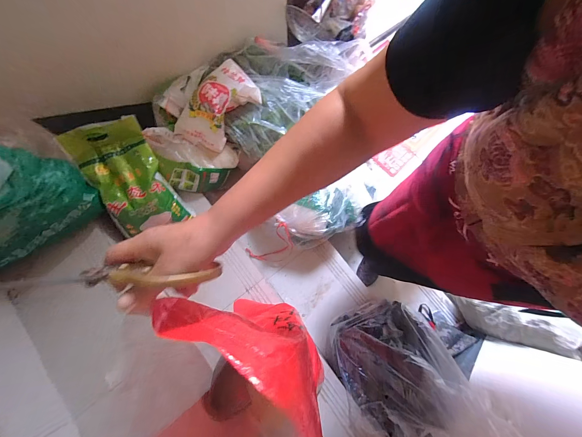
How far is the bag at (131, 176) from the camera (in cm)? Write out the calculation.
Opposite edges: (93, 123), (153, 227)
Real span ≈ 35.2 cm
Span in the image = √((153 - 93)² + (227 - 123)²) = 120 px
Focal length ≈ 270 px
Distance from the camera = focal length × real span / span in the image = 270 × 35.2 / 120 = 79.2 cm
